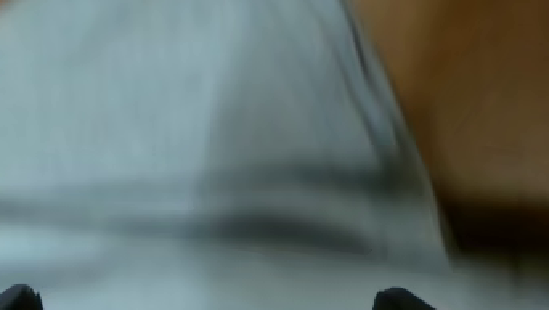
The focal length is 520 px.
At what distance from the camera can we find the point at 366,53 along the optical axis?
0.144m

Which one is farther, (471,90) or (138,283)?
(138,283)

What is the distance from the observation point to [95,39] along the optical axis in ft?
0.515

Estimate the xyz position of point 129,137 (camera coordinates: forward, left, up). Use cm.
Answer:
(16.8, 4.8, 0.6)

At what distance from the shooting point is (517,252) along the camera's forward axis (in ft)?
0.520

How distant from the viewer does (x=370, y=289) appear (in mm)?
173

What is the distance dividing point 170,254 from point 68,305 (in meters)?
0.057

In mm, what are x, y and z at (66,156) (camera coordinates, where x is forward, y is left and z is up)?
(176, 73, -1)

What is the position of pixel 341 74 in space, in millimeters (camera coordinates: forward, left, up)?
(147, -18, 22)

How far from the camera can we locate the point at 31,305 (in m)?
0.087

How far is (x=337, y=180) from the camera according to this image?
0.525 feet

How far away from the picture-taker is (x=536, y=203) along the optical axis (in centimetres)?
15.2

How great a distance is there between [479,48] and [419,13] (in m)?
0.017

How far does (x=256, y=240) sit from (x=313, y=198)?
0.083 feet

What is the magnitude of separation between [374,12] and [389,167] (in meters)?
0.045

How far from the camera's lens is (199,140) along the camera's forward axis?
0.164 m

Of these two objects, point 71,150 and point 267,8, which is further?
point 71,150

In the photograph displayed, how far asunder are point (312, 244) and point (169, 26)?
0.081 m

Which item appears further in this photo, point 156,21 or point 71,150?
point 71,150

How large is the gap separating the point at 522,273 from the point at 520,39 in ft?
0.222

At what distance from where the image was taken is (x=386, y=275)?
0.556 ft
